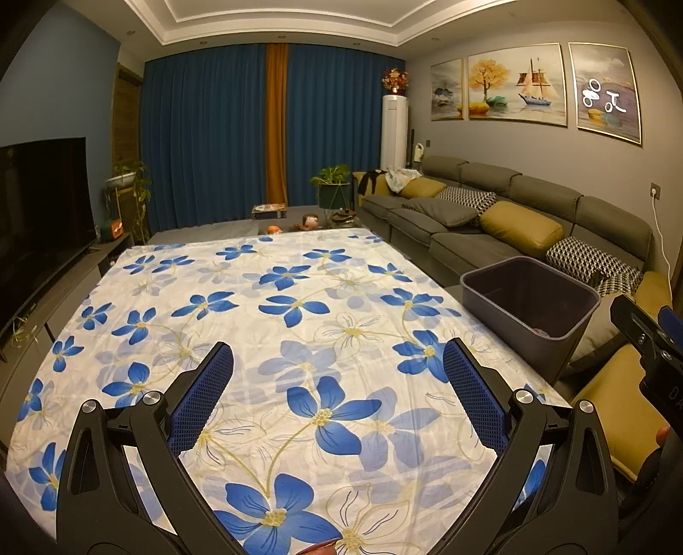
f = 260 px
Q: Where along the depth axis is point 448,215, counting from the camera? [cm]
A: 182.6 cm
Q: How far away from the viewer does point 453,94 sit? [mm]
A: 2245 mm
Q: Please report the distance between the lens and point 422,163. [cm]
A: 285.7 cm
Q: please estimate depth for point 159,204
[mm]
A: 2736 mm
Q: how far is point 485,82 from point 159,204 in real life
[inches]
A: 160.3 in
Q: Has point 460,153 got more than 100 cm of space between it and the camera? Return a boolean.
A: true
